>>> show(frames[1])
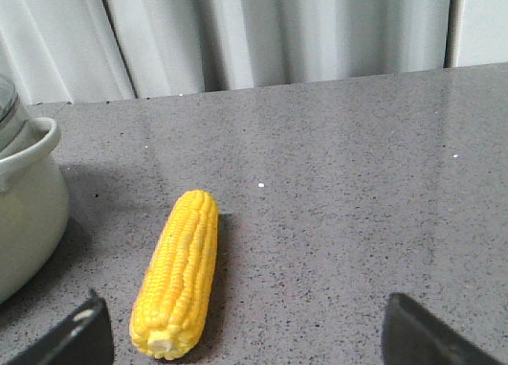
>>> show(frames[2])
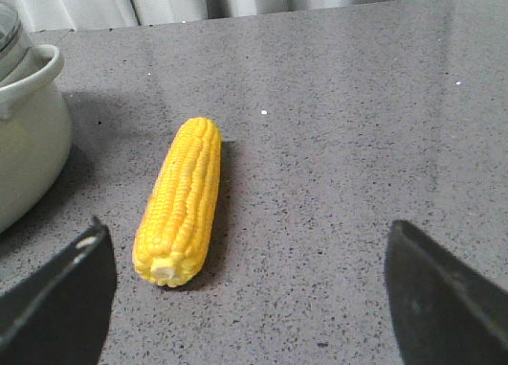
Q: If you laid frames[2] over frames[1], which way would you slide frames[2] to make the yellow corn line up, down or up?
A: down
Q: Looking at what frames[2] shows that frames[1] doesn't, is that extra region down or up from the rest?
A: down
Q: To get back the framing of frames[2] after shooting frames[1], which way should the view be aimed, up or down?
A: down
